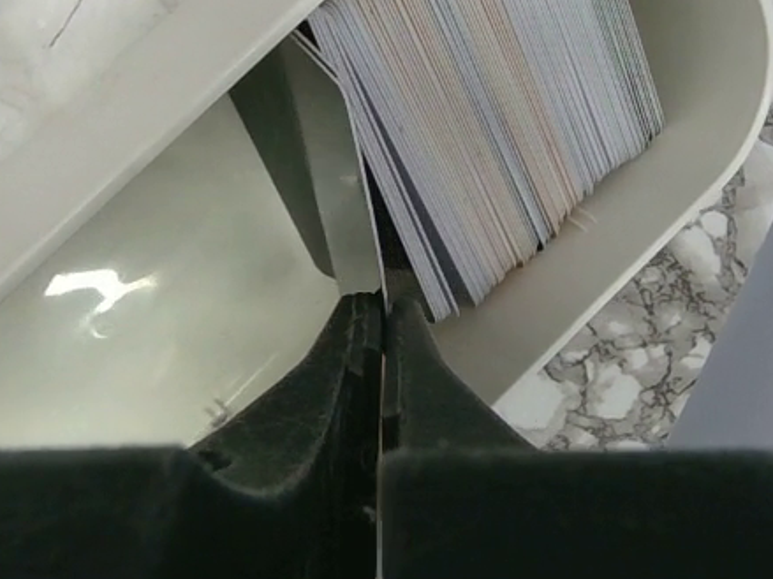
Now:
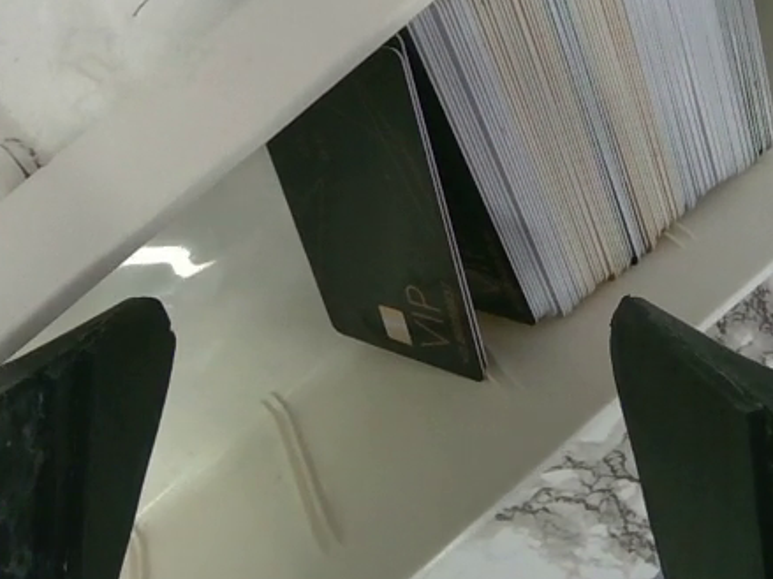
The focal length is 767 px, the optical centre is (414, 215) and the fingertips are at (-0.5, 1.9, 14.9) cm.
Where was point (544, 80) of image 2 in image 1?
[437, 82]
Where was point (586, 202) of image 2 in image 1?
[488, 194]
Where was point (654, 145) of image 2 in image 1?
[547, 137]
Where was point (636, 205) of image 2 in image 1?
[536, 194]
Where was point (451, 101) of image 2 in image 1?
[351, 106]
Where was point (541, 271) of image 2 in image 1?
[450, 264]
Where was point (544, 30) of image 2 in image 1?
[433, 35]
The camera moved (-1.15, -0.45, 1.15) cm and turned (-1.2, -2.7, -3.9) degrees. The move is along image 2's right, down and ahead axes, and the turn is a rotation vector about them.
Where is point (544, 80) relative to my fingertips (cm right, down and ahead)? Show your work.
Match in image 1: (437, 82)
Lens distortion: small
Without the rotation = (437, 82) rotated by (1.2, 2.7, 3.9) degrees = (483, 68)
Shift in x = 483 - 544 = -61 px
Pixels from centre = 483 - 414 = 69 px
Depth = (focal length * move right - pixels from centre * move ahead) / shift = (767 * (-1.15) - 69 * 1.15) / (-61) = (-882.05 - 79.35) / (-61) = -961.4 / (-61) = 15.8 cm
Right of the camera = (x - centre x) * depth / focal length = (544 - 414) * 15.8 / 767 = 2.7 cm
Down from the camera = (y - centre y) * depth / focal length = (80 - 215) * 15.8 / 767 = -2.8 cm
From the fingertips = (right, down, depth) - fingertips = (2.7, -2.8, 15.8) - (-0.5, 1.9, 14.9) = (3.2, -4.7, 0.9) cm
Between the fingers? no
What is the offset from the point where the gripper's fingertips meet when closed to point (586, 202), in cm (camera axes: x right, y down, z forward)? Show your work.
Match in image 1: (488, 194)
Lens distortion: small
Without the rotation = (488, 194) rotated by (1.2, 2.7, 3.9) degrees = (527, 184)
Shift in x = 527 - 586 = -59 px
Pixels from centre = 527 - 414 = 113 px
Depth = (focal length * move right - pixels from centre * move ahead) / shift = (767 * (-1.15) - 113 * 1.15) / (-59) = (-882.05 - 129.95) / (-59) = -1012 / (-59) = 17.2 cm
Right of the camera = (x - centre x) * depth / focal length = (586 - 414) * 17.2 / 767 = 3.9 cm
Down from the camera = (y - centre y) * depth / focal length = (202 - 215) * 17.2 / 767 = -0.3 cm
From the fingertips = (right, down, depth) - fingertips = (3.9, -0.3, 17.2) - (-0.5, 1.9, 14.9) = (4.4, -2.2, 2.3) cm
Between the fingers? no
